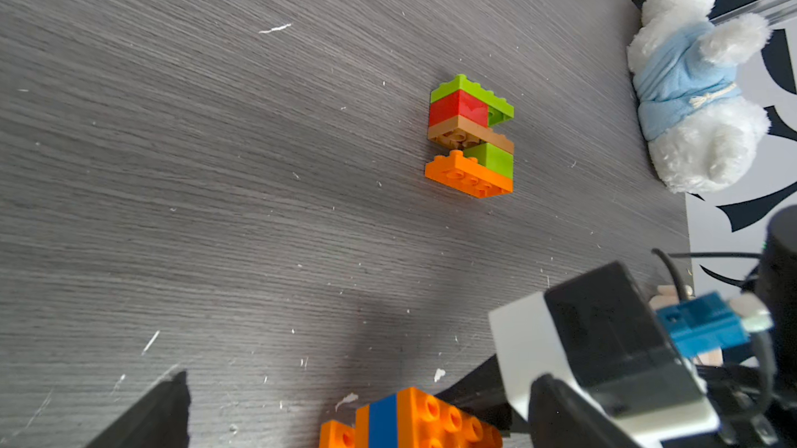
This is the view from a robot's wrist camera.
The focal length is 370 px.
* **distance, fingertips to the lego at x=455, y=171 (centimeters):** 19.6
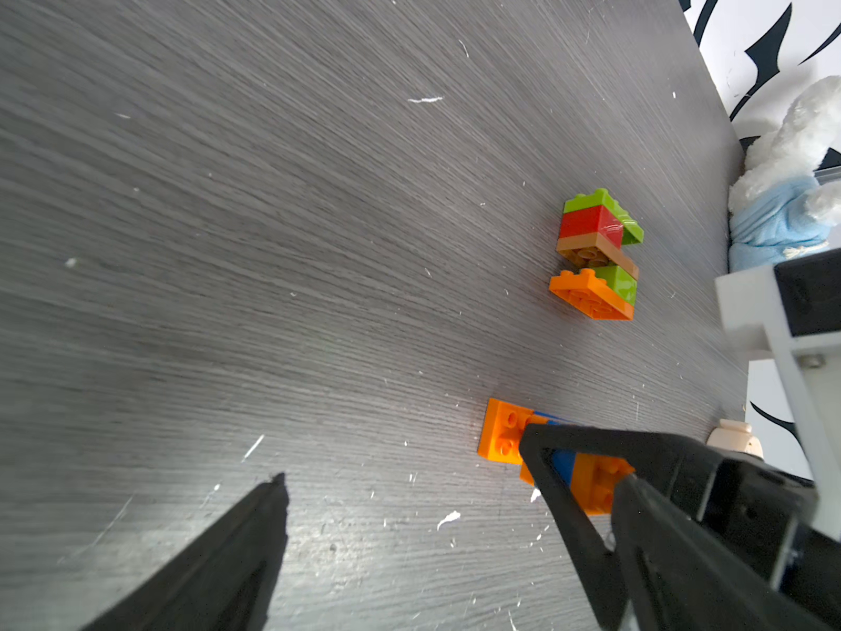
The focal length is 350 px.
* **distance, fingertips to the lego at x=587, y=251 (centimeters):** 20.4
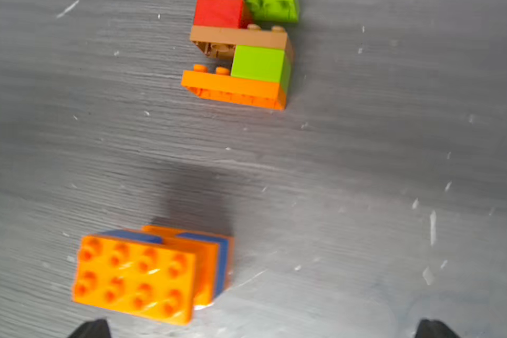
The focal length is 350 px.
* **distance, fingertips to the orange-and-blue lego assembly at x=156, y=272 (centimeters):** 9.4
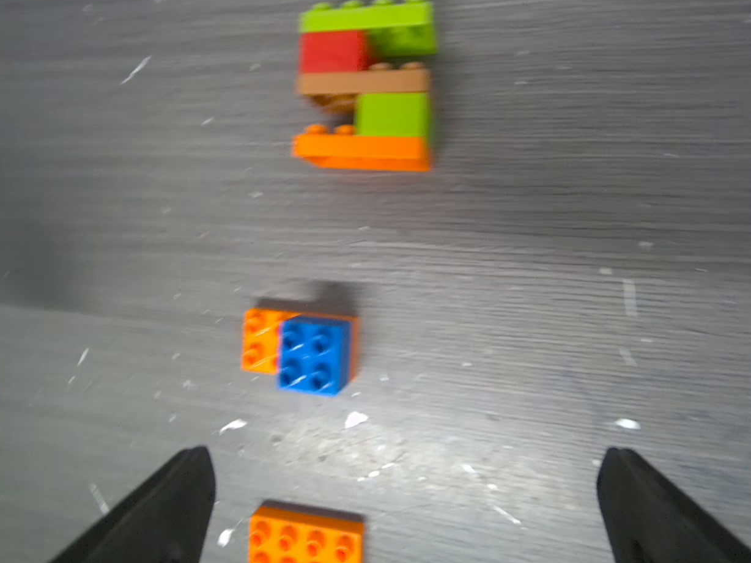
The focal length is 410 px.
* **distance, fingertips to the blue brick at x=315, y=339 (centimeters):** 11.3
